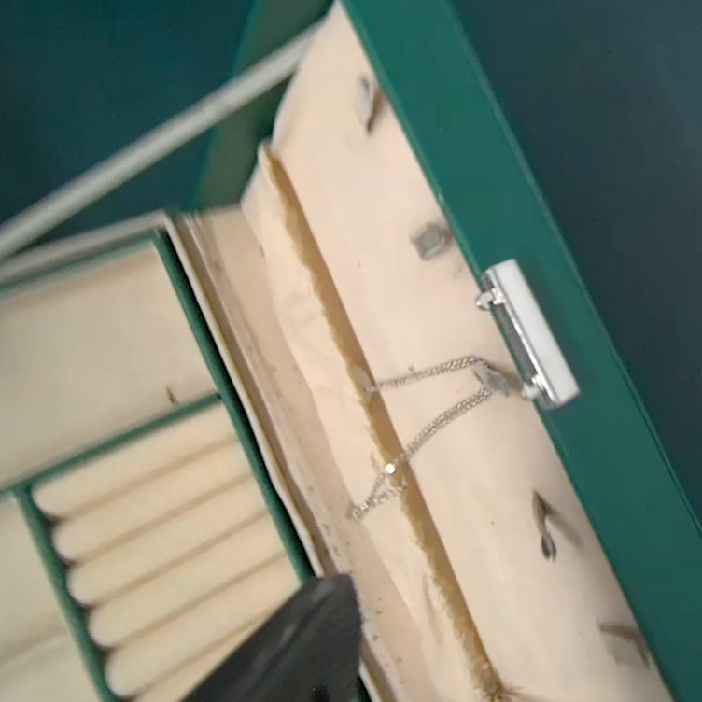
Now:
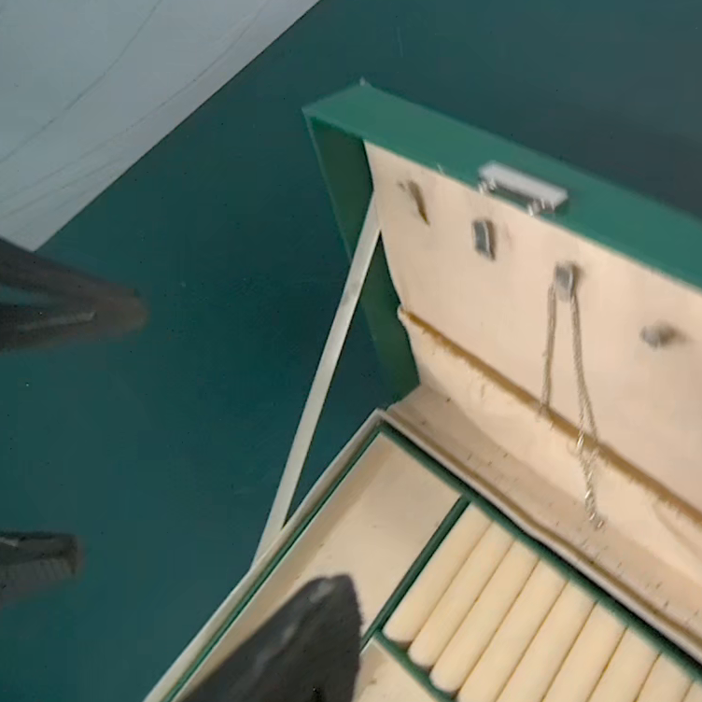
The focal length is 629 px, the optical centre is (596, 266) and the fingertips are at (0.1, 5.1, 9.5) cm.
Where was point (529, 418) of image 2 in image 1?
[346, 380]
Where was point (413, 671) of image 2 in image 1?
[48, 555]
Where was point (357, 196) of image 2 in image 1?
[294, 10]
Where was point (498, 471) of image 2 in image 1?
[275, 385]
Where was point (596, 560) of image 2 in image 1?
[330, 552]
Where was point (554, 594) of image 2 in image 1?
[263, 560]
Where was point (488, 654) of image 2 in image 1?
[151, 586]
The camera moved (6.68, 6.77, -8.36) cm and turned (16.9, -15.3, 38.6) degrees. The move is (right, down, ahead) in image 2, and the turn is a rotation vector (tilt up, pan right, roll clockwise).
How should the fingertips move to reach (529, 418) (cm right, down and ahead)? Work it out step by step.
Match in image 1: (346, 380)
Lens distortion: small
Without the rotation = (346, 380) rotated by (-16.9, 15.3, -38.6) degrees = (692, 657)
Disparity in y = 657 - 418 = 239 px
Pixels from centre = 657 - 266 = 391 px
Depth = (focal length * move down - pixels from centre * move ahead) / disparity = (629 * 6.77 - 391 * (-8.36)) / 239 = (4258.33 - (-3268.76)) / 239 = 7527.09 / 239 = 31.5 cm
Right of the camera: about -3.4 cm
Down from the camera: about 7.1 cm
From the fingertips = (right, down, depth) - fingertips = (-3.4, 7.1, 31.5) - (0.1, 5.1, 9.5) = (-3.5, 2.0, 22.0) cm
Is that point where the fingertips would close? no
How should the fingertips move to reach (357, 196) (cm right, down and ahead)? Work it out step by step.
Match in image 1: (294, 10)
Lens distortion: small
Without the rotation = (294, 10) rotated by (-16.9, 15.3, -38.6) degrees = (454, 370)
Disparity in y = 370 - 196 = 174 px
Pixels from centre = 370 - 266 = 104 px
Depth = (focal length * move down - pixels from centre * move ahead) / disparity = (629 * 6.77 - 104 * (-8.36)) / 174 = (4258.33 - (-869.44)) / 174 = 5127.77 / 174 = 29.5 cm
Right of the camera: about -11.3 cm
Down from the camera: about -3.1 cm
From the fingertips = (right, down, depth) - fingertips = (-11.3, -3.1, 29.5) - (0.1, 5.1, 9.5) = (-11.4, -8.2, 20.0) cm
Is that point where the fingertips would close? no
